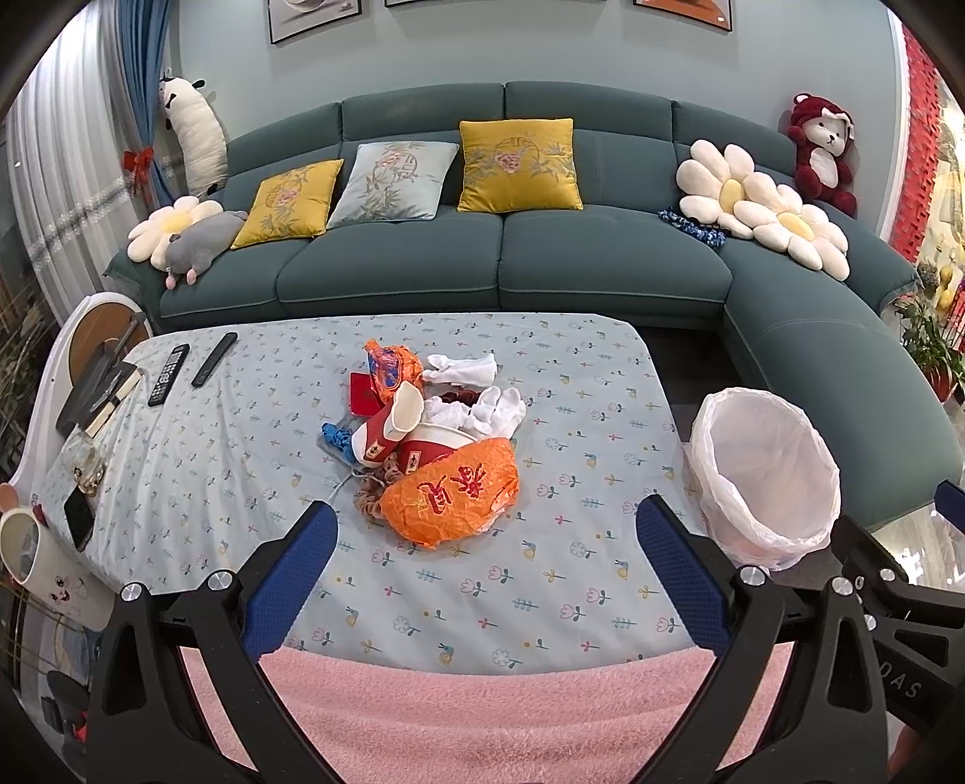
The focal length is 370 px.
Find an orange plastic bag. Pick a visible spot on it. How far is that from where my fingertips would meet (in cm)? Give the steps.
Where the fingertips would meet: pixel (483, 488), depth ≈ 13.1 cm
Orange plastic bag: pixel (453, 496), depth ≈ 35.3 cm
Forward = object depth − fingertip depth = 35.3 − 13.1 = 22.2 cm
Right of the fingertips ≈ -2.9 cm
Down from the fingertips ≈ 6.8 cm
Straight-line distance = √(forward² + right² + down²) = √(22.2² + (-2.9)² + 6.8²) = 23.4 cm
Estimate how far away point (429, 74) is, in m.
1.15
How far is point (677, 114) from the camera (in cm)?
108.7
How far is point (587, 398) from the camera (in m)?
0.49
